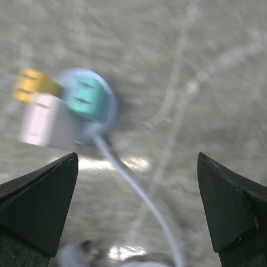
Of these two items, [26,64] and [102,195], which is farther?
[26,64]

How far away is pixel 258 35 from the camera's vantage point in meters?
0.292

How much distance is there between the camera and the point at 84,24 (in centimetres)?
37.3

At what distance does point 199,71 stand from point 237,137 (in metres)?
0.105

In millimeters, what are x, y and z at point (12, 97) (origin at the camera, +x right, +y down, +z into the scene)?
(-203, -60, 374)

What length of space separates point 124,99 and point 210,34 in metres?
0.156

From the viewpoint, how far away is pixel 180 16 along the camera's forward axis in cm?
33.0

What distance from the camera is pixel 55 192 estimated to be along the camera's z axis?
0.383 ft

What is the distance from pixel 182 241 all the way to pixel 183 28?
296 mm

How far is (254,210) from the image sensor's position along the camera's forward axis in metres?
0.068

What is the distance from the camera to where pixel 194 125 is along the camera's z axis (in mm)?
286

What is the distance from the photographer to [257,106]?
0.271 metres

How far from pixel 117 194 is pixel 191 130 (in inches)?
5.08

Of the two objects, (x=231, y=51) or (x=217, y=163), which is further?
(x=231, y=51)

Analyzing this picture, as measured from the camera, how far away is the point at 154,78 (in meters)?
0.316

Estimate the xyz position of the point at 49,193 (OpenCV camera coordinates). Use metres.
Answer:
(-0.041, 0.030, 0.110)

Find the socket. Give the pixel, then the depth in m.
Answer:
(68, 111), 0.261 m

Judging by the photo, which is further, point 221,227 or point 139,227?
point 139,227
